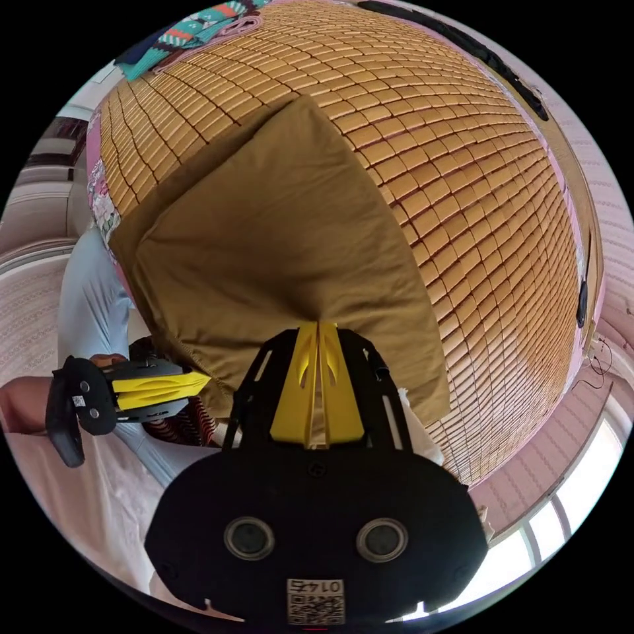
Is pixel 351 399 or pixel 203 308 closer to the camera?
pixel 351 399

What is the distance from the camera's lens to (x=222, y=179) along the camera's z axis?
12.7 centimetres

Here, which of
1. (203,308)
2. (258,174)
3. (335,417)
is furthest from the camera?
(203,308)

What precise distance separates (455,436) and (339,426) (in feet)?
1.25

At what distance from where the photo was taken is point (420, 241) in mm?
166

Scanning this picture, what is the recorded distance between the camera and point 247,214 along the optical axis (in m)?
0.14

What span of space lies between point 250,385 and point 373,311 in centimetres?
14.0

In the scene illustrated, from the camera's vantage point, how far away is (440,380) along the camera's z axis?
210 mm

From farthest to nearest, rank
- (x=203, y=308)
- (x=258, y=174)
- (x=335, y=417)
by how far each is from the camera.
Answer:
(x=203, y=308), (x=258, y=174), (x=335, y=417)

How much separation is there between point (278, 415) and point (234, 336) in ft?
0.47

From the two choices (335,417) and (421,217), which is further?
(421,217)

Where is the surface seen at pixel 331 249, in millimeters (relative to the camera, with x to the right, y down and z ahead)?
(11, -66, 159)

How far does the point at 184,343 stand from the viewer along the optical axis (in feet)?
0.60

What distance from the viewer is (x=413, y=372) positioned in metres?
0.20

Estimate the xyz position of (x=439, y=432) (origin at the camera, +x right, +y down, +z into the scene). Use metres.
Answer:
(0.217, 0.196, 0.259)

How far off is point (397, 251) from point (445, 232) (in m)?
0.07

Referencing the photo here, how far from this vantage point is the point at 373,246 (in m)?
0.16

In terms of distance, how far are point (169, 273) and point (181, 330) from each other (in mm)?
65

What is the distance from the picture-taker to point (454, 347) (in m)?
0.20

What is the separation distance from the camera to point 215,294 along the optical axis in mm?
168

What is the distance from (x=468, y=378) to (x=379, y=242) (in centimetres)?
23.8

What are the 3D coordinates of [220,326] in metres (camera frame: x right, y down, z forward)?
(-0.105, 0.004, 0.181)

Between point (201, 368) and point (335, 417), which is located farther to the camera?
point (201, 368)
